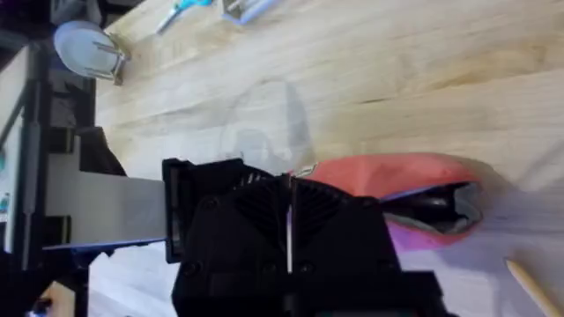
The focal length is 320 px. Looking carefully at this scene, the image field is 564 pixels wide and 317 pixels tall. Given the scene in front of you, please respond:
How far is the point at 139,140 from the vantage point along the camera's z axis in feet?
2.307

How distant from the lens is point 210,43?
56.4 centimetres

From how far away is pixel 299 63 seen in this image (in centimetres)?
43.4

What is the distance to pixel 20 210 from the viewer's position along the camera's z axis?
203 mm

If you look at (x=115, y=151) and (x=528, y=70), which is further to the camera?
(x=115, y=151)

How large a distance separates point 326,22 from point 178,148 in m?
0.357

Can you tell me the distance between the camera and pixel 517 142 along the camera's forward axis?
27.5cm

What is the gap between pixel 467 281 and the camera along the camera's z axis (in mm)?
293

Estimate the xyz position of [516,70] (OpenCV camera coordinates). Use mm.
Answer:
(200, -73, 279)

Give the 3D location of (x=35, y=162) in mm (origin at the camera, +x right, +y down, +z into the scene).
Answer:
(-160, 6, 207)

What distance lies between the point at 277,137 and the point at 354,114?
12.1 cm

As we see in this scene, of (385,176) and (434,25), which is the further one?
(434,25)

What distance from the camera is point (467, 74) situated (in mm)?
303

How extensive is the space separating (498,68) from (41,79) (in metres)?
0.362

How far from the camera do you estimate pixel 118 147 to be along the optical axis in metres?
0.764

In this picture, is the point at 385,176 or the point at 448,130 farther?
the point at 448,130

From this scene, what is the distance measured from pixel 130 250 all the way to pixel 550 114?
744 mm
